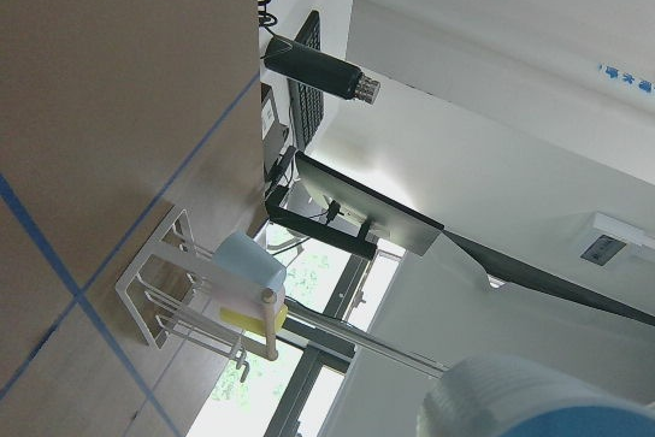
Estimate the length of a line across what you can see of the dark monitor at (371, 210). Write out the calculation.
Real span ~ 31.3 cm
Edges: (299, 173), (433, 242)
Span in the image = sqrt((433 - 299)**2 + (242 - 173)**2) = 151 px
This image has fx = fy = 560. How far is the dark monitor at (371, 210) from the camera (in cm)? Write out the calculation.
Distance from the camera = focal length * real span / span in the image = 560 * 31.3 / 151 = 116.1 cm
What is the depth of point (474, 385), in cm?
19.5
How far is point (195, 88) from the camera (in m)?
0.657
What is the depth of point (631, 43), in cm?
264.6
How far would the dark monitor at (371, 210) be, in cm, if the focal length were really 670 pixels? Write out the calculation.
Distance from the camera = focal length * real span / span in the image = 670 * 31.3 / 151 = 138.9 cm
